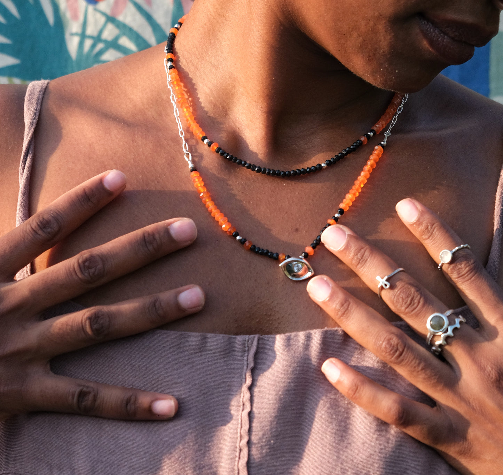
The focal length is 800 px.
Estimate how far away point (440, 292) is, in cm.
41.2
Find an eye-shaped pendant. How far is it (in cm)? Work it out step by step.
Pixel: (297, 268)
Edge pixels: (280, 264), (314, 273)
Span in the image = sqrt((314 - 280)^2 + (273 - 264)^2) = 35 px
Actual span: about 1.8 cm
Depth = focal length * actual span / span in the image = 800 * 1.8 / 35 = 41.1 cm
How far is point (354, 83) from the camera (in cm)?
45.7
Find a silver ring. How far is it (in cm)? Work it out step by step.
Pixel: (444, 330)
Edge pixels: (430, 349), (453, 310)
Span in the image = sqrt((453 - 430)^2 + (349 - 310)^2) = 45 px
Actual span: about 2.2 cm
Depth = focal length * actual span / span in the image = 800 * 2.2 / 45 = 39.1 cm
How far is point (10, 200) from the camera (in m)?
0.427
